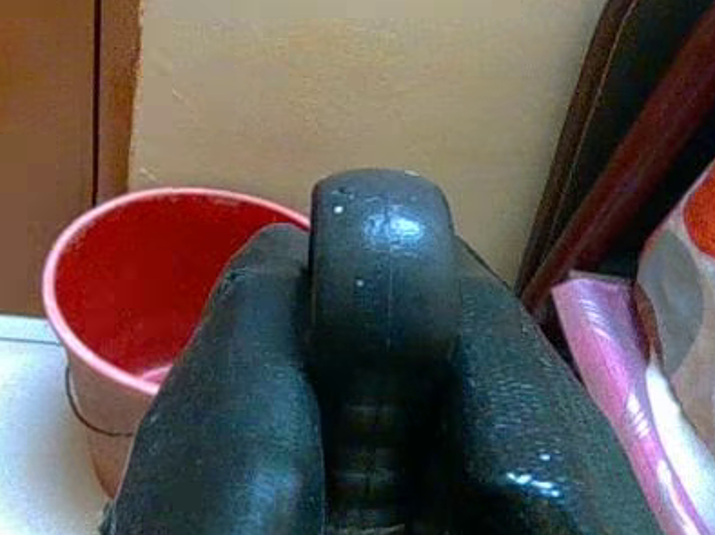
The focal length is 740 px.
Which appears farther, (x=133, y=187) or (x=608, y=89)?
(x=133, y=187)

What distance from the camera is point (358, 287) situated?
6.4 centimetres

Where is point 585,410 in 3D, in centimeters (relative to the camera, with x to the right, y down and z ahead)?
(1.9, 1.2, 6.5)

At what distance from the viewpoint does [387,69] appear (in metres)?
0.701

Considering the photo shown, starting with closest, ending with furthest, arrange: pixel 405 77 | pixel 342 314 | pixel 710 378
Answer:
pixel 342 314 → pixel 710 378 → pixel 405 77

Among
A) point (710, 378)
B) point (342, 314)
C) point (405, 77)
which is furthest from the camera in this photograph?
point (405, 77)

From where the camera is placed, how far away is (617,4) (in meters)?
0.635

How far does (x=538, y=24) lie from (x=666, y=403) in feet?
1.144

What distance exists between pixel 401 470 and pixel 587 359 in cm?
64.0

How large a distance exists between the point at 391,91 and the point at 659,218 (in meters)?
0.273

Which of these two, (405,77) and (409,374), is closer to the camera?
(409,374)

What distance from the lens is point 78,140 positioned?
735 mm

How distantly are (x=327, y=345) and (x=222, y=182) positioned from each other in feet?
2.420

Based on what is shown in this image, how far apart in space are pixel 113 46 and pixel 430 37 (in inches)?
11.87

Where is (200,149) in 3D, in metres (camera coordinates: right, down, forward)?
(-0.165, -0.124, 0.751)

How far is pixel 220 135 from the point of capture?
29.15 inches

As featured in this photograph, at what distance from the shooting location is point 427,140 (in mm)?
761

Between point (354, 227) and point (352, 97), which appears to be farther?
point (352, 97)

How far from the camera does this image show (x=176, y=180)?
0.776 m

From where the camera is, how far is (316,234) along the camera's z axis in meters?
0.069

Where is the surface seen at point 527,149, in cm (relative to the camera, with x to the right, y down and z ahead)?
(17.7, -12.5, 77.7)

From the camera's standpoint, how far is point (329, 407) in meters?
0.067
